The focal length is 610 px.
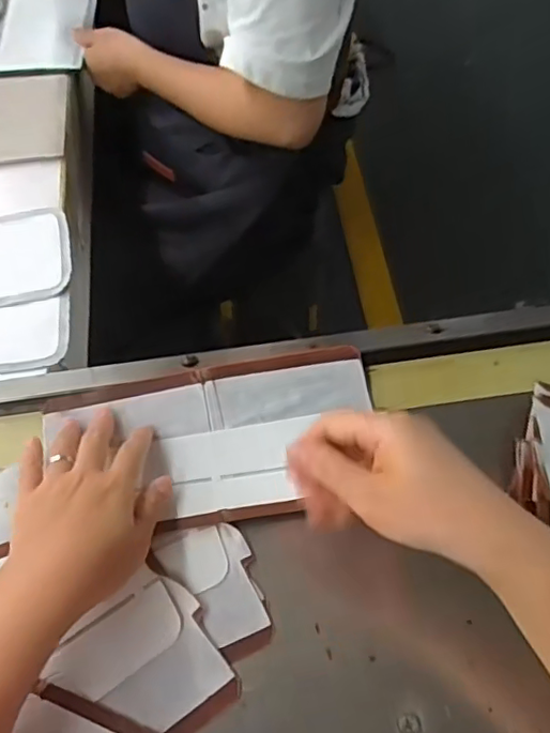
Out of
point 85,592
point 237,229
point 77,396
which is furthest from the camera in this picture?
point 237,229

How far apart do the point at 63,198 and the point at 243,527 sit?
50.5 cm

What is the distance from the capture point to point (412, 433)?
0.320 metres

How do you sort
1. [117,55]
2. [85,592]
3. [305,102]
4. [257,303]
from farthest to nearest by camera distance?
[257,303] > [117,55] > [305,102] > [85,592]

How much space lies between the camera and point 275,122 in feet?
2.546

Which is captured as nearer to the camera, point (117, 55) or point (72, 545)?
point (72, 545)

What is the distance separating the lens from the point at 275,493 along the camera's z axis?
387 millimetres

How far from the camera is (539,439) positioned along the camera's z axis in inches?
15.62

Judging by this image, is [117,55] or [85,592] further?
[117,55]

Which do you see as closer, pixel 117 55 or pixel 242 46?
pixel 242 46

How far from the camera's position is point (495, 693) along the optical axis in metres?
0.335

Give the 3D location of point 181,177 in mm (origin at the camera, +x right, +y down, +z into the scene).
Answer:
(-140, -264, 929)

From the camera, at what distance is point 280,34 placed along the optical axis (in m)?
0.671

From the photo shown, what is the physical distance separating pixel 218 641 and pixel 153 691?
47 millimetres

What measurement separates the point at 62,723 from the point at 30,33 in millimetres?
889

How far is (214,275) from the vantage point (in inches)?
54.47

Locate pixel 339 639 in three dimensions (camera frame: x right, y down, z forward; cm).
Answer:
(3.9, 16.2, 34.6)

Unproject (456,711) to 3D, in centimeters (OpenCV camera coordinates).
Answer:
(10.1, 19.3, 32.7)

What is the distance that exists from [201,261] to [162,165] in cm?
14.6

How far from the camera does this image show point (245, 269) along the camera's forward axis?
4.585 feet

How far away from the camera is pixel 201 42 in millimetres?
792

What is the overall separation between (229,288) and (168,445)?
40.01 inches

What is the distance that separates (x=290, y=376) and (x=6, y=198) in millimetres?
474
